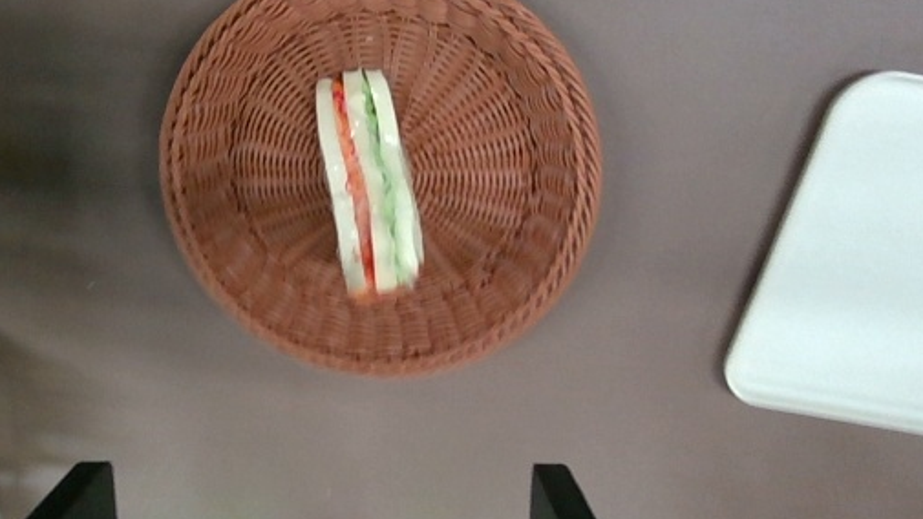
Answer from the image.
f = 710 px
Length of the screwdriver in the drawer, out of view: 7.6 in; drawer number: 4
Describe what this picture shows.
A sandwich sits in a round brown wicker basket on a grey-brown surface, with part of a white tray-like object at the right and two dark gripper tips at the bottom edge.

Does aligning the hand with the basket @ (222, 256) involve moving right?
No

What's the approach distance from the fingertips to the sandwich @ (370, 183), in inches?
Approximately 11.2 inches

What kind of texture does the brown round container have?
It has a woven, wicker-like texture.

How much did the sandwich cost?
Can't tell from the photo.

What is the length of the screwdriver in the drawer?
The screwdriver is 7.6 in long.

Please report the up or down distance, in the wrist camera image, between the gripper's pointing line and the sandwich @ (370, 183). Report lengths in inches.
1.8 inches up

